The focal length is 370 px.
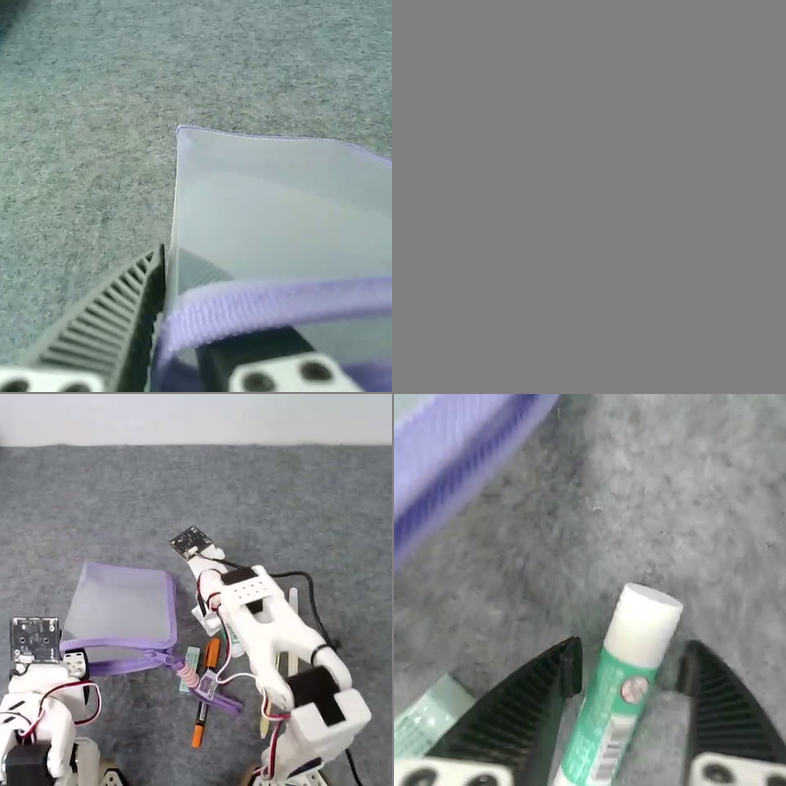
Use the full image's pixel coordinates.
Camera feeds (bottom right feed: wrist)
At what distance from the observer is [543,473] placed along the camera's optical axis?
11.8 cm

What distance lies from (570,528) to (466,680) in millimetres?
65

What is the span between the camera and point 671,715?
0.450 ft

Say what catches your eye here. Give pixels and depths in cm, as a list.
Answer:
- mint-green strip (401, 737): 12.2 cm

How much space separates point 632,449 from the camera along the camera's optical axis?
0.116 metres

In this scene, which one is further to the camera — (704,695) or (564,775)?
(564,775)

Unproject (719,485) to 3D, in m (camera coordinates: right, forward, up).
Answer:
(0.042, 0.118, 0.034)

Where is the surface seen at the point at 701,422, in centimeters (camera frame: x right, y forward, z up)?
(3.5, 11.4, 5.3)

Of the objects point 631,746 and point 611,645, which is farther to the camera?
point 631,746

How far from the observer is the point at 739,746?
0.081m

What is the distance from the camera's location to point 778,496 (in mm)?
119

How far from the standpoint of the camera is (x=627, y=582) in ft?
0.413

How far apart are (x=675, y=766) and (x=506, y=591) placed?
0.093 metres

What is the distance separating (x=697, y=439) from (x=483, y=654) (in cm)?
10.2

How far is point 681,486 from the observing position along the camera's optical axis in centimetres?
11.9

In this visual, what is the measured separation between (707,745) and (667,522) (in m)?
0.070

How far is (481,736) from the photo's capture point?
8.5 cm
